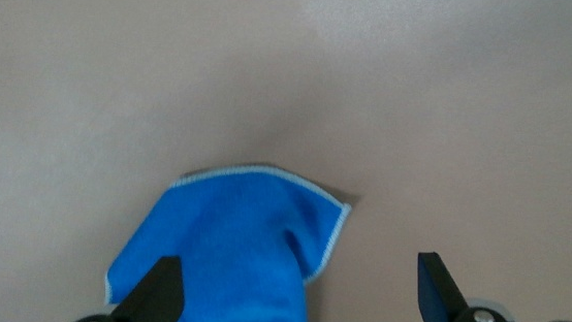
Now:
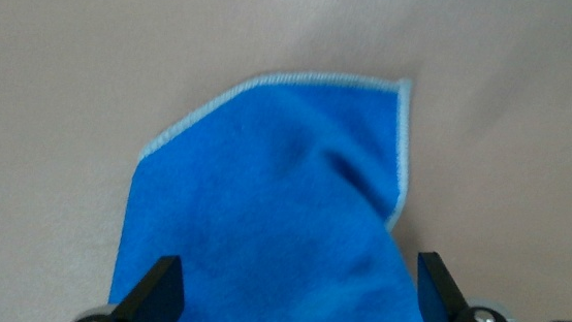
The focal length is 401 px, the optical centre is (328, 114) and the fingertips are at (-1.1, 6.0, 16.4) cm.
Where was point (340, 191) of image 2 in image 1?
[284, 251]
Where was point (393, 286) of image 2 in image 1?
[294, 320]
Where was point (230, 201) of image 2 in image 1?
[217, 235]
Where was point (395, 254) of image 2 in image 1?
[302, 301]
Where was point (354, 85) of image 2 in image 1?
[318, 193]
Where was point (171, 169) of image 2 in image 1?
[188, 199]
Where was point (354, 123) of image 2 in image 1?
[309, 214]
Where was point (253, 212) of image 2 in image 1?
[228, 246]
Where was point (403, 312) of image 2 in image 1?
out of view
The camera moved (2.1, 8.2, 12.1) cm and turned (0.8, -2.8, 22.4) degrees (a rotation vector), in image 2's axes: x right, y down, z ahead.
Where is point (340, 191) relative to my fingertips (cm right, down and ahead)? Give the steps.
In image 1: (284, 251)
Lens distortion: small
Without the rotation = (284, 251) rotated by (-0.8, 2.8, -22.4) degrees = (360, 260)
Parallax in y = 260 - 191 = 69 px
Pixels from centre = 260 - 114 = 146 px
Depth = (focal length × move down - pixels from centre × move ahead) / parallax = (401 × 8.2 - 146 × 12.1) / 69 = (3288.2 - 1766.6) / 69 = 1521.6 / 69 = 22.1 cm
Right of the camera = (x - centre x) × depth / focal length = (340 - 328) × 22.1 / 401 = 0.7 cm
Down from the camera = (y - centre y) × depth / focal length = (191 - 114) × 22.1 / 401 = 4.2 cm
From the fingertips = (right, down, depth) - fingertips = (0.7, 4.2, 22.1) - (-1.1, 6.0, 16.4) = (1.8, -1.8, 5.7) cm
Between the fingers? no
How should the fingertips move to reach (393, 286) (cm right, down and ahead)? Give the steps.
In image 1: (294, 320)
Lens distortion: small, but the parallax is too slight for a reliable depth
Estimated depth ≈ 22.0 cm
Right of the camera = (x - centre x) × depth / focal length = (393 - 328) × 22.0 / 401 = 3.6 cm
Down from the camera = (y - centre y) × depth / focal length = (286 - 114) × 22.0 / 401 = 9.4 cm
From the fingertips = (right, down, depth) - fingertips = (3.6, 9.4, 22.0) - (-1.1, 6.0, 16.4) = (4.7, 3.4, 5.6) cm
Between the fingers? no
